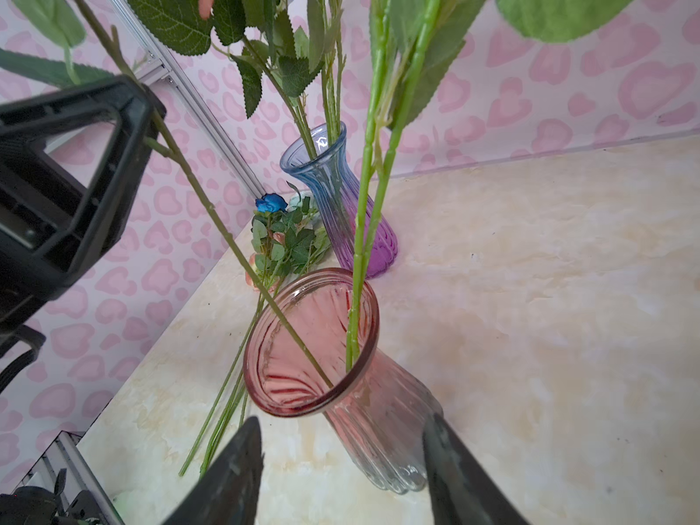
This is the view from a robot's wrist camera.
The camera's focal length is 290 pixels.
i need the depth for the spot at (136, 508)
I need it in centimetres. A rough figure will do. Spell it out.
forty-one centimetres
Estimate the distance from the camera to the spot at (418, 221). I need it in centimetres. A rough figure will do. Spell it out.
fifty-four centimetres
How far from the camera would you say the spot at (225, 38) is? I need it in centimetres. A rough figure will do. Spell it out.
twenty-one centimetres
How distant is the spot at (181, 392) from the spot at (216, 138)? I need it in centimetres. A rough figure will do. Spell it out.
sixty-five centimetres
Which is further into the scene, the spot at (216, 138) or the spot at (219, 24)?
the spot at (216, 138)
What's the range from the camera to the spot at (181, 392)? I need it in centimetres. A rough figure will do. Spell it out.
fifty-two centimetres
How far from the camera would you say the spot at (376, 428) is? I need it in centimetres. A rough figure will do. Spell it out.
twenty-two centimetres
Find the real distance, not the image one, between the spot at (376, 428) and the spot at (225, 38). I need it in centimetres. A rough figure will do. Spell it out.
twenty-nine centimetres
